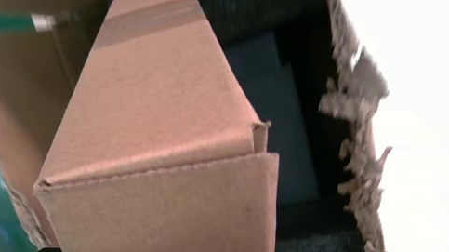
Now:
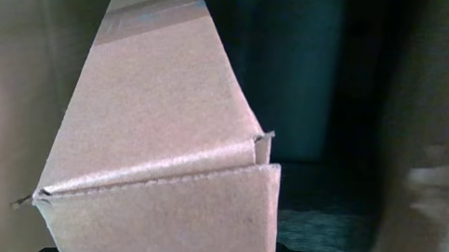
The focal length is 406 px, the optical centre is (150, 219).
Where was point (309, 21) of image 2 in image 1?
[273, 103]
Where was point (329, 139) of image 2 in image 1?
[321, 180]
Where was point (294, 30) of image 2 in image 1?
[265, 111]
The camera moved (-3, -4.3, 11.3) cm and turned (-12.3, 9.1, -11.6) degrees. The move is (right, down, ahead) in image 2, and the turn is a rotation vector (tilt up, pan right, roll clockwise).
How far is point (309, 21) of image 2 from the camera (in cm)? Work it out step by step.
Same point in image 1: (273, 103)
Lens distortion: small
Corrected for the turn = (273, 103) rotated by (12.3, -9.1, 11.6) degrees = (243, 31)
Shift in x = 243 - 309 = -66 px
Pixels from centre = 243 - 150 = 93 px
Depth = (focal length * move right - pixels from centre * move ahead) / shift = (406 * (-3) - 93 * 11.3) / (-66) = (-1218 - 1050.9) / (-66) = -2268.9 / (-66) = 34.4 cm
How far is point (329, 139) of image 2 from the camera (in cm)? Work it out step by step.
Same point in image 1: (321, 180)
Lens distortion: small
Corrected for the turn = (321, 180) rotated by (12.3, -9.1, 11.6) degrees = (267, 123)
Shift in x = 267 - 329 = -62 px
Pixels from centre = 267 - 150 = 117 px
Depth = (focal length * move right - pixels from centre * move ahead) / shift = (406 * (-3) - 117 * 11.3) / (-62) = (-1218 - 1322.1) / (-62) = -2540.1 / (-62) = 41.0 cm
